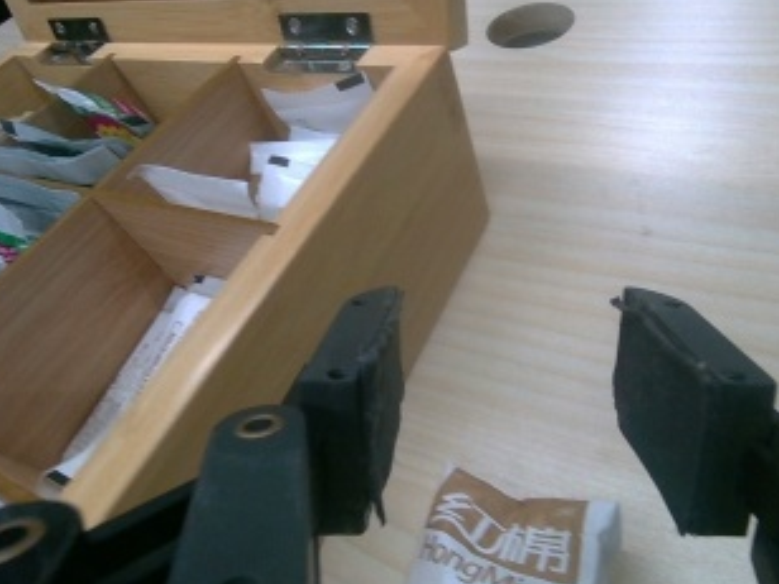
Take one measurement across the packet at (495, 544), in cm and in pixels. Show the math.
True size ≈ 4.4 cm
Opposite edges: (426, 529), (606, 568)
Apparent size = √((606 − 426)² + (568 − 529)²) = 184 px
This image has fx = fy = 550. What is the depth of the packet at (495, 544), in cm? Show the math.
Distance from the camera = focal length × true size / apparent size = 550 × 4.4 / 184 = 13.2 cm
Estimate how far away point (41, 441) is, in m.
0.16
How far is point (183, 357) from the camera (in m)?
0.11
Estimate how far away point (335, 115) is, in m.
0.18
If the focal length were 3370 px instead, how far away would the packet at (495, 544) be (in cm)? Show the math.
Distance from the camera = focal length × true size / apparent size = 3370 × 4.4 / 184 = 80.6 cm
